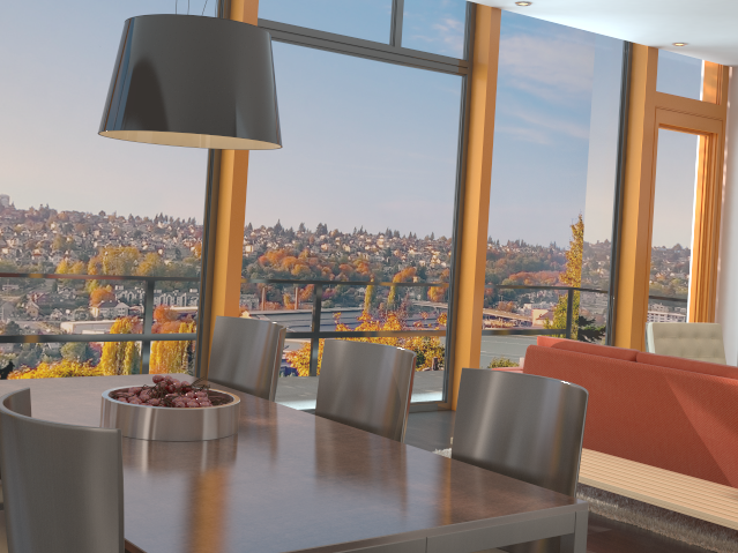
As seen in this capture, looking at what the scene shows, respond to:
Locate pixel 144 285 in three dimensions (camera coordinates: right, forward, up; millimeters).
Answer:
(-1414, 6424, -58)

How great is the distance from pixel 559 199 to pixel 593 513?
396 cm

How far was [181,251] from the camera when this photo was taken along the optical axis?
657cm

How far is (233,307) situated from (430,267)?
189cm

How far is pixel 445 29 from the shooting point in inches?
308

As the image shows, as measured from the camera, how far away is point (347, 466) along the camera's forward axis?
9.28ft

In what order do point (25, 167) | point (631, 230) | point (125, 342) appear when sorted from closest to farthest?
point (25, 167), point (125, 342), point (631, 230)

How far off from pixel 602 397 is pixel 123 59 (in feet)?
10.4

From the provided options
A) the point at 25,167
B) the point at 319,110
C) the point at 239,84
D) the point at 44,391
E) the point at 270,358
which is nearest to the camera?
the point at 239,84

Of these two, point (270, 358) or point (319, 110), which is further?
point (319, 110)

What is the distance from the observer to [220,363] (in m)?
4.23

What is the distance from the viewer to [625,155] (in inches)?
364

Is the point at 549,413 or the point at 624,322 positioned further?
the point at 624,322

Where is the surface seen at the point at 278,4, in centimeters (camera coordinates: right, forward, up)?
(-61, 688, 186)

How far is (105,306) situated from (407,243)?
2.46m

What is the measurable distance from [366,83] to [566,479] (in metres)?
4.99

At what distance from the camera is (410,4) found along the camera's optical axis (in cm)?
760

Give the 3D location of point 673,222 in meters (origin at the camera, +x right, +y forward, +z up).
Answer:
(2.84, 9.65, 0.51)

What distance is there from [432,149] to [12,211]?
3294 mm

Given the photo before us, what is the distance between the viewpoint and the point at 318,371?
7.32 m

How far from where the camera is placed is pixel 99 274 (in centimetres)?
623

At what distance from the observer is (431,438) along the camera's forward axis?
694 centimetres

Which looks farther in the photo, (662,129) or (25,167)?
(662,129)
